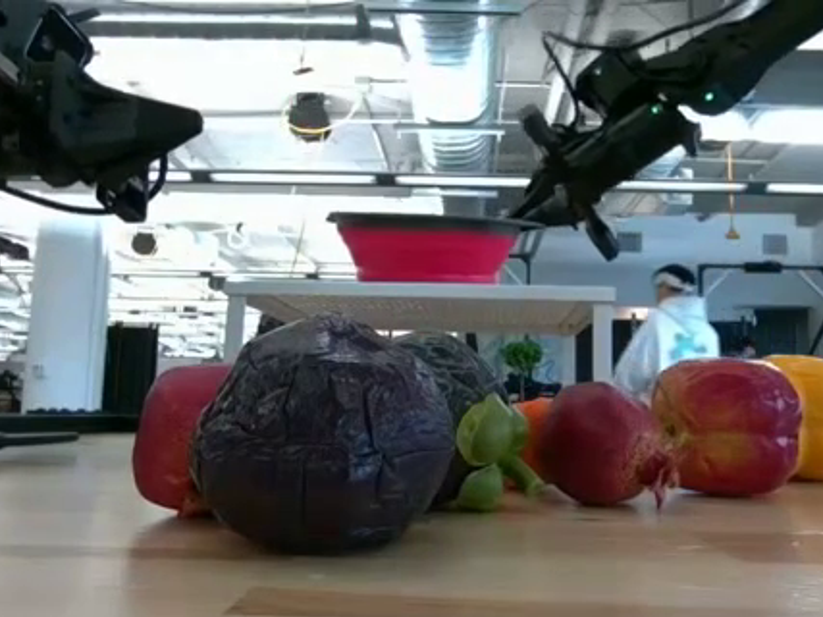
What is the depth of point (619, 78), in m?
0.656
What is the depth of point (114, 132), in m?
0.376
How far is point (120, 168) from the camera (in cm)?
40.0
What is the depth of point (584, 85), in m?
0.690
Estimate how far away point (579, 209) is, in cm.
68.4
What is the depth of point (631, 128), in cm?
63.2
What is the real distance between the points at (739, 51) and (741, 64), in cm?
1.2
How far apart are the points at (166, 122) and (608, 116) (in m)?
0.463
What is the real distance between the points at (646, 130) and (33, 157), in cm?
51.8
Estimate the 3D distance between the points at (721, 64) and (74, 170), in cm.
53.5
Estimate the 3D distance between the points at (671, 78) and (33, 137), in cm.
52.7
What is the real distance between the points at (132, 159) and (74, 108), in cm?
3.9
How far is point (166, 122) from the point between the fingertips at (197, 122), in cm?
1.8
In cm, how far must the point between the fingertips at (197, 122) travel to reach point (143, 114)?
3.0
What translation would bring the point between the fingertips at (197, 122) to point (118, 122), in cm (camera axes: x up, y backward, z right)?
-0.6, 1.6, -4.1
